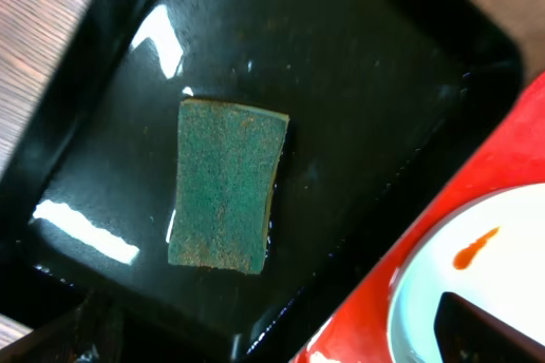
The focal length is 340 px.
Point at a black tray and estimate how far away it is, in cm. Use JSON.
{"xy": [389, 75], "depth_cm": 19.7}
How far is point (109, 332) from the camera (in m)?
0.09
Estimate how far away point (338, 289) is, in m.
0.21
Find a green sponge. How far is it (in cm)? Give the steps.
Location: (229, 133)
Edge pixels: (215, 267), (235, 103)
Apparent size = √((235 − 215)² + (267 − 103)²) = 165 px
Real size ≈ 9.3 cm
Distance = focal length × real size / apparent size = 340 × 9.3 / 165 = 19.2 cm
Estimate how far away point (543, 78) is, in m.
0.19
